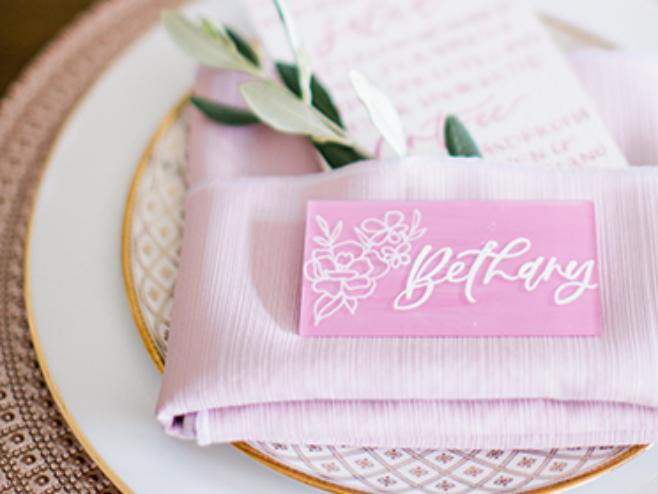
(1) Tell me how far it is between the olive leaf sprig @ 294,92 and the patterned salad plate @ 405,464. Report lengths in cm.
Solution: approx. 13.4 centimetres
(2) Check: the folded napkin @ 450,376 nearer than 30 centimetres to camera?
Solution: no
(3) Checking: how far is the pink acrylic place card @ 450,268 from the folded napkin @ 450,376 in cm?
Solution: approx. 3.4 centimetres
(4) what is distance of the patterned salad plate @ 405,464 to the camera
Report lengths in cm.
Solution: approx. 44.2 centimetres
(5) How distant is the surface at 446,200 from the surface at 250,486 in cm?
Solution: approx. 10.6 centimetres
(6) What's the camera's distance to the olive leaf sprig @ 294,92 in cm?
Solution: approx. 50.3 centimetres
